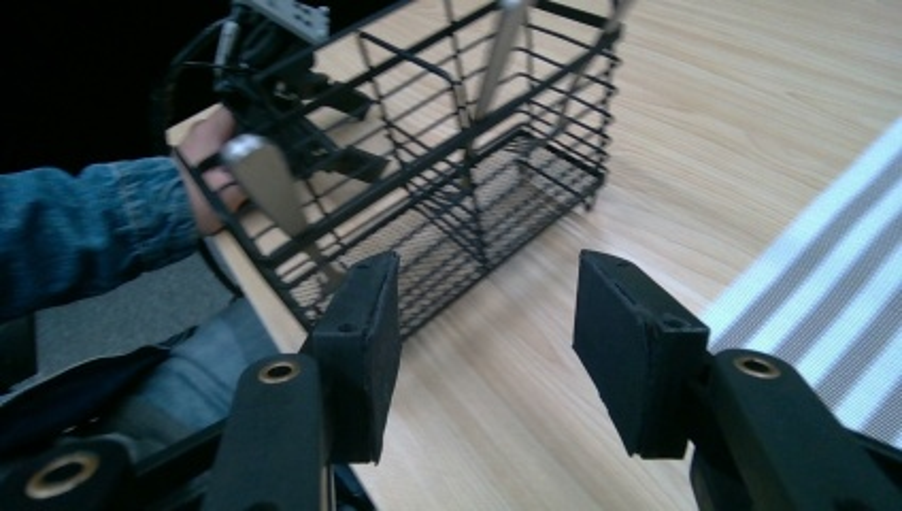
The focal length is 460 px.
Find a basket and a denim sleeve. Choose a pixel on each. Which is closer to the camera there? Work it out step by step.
Basket: pixel (498, 186), depth ≈ 34.6 cm
Denim sleeve: pixel (98, 226), depth ≈ 31.3 cm
Depths: 31.3 < 34.6
Closer: denim sleeve
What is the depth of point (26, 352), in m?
1.188
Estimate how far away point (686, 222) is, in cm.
30.1
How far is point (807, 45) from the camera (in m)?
0.390
